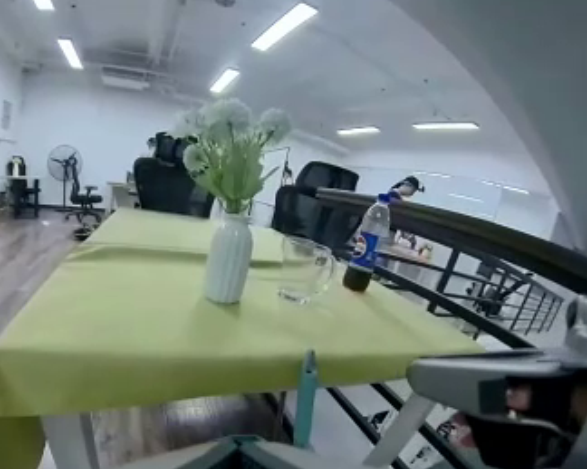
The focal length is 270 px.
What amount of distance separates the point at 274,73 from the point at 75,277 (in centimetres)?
578.0

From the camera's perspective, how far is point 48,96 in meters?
4.073

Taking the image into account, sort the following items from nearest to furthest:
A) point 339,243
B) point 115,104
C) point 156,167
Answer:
point 339,243
point 156,167
point 115,104

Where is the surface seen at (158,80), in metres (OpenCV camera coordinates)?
(-2.564, -3.333, 5.134)

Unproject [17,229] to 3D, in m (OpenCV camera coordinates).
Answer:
(-4.024, -0.361, 2.893)

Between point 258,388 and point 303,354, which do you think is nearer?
point 258,388

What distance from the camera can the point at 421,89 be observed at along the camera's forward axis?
4621 millimetres

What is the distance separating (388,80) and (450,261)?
387.8 cm

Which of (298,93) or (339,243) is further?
(298,93)

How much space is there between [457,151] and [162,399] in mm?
6283

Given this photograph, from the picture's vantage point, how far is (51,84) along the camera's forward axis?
13.367 ft

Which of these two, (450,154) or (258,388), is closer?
(258,388)

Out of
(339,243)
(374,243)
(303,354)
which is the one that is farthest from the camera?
(339,243)

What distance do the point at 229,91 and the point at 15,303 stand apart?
5976 millimetres

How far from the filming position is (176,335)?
0.827ft

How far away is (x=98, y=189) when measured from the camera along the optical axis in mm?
4702

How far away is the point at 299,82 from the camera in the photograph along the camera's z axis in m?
5.358

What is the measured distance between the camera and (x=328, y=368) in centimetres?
30.5

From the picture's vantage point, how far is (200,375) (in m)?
0.226

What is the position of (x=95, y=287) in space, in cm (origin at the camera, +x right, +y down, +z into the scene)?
(-26.5, 6.0, 30.3)

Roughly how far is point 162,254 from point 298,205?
106.8 cm

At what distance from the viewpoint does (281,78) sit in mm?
5313

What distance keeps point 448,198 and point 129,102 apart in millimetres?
6406
